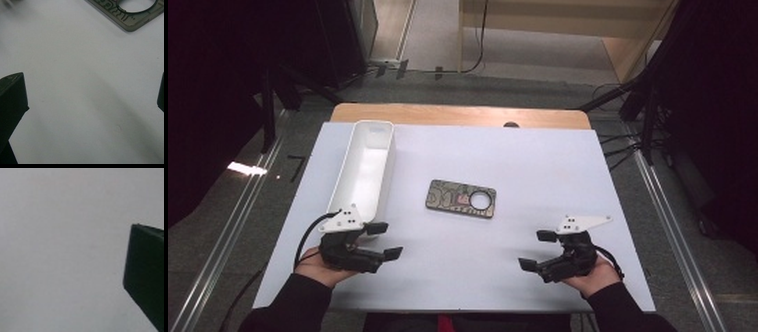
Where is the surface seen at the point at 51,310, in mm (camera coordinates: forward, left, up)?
(186, 19, -37)

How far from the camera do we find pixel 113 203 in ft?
0.87

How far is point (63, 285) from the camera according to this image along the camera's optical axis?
20.0 centimetres

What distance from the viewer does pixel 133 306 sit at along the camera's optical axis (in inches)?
8.47

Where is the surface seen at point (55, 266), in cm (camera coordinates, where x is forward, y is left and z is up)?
(20.5, 1.8, -1.1)

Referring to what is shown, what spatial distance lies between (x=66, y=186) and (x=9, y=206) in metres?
0.06

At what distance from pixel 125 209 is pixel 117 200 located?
11 millimetres

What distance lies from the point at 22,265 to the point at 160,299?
0.11 meters

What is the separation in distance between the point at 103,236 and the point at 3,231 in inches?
3.09

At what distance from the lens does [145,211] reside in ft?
0.90

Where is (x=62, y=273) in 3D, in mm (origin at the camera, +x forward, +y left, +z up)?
(204, 13, -16)

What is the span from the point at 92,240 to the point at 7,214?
2.61 inches

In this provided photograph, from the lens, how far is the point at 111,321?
0.20 meters

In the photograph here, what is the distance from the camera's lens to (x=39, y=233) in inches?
8.42

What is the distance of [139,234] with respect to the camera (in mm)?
106

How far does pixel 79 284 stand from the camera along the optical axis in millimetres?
205

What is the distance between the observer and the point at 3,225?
0.20m
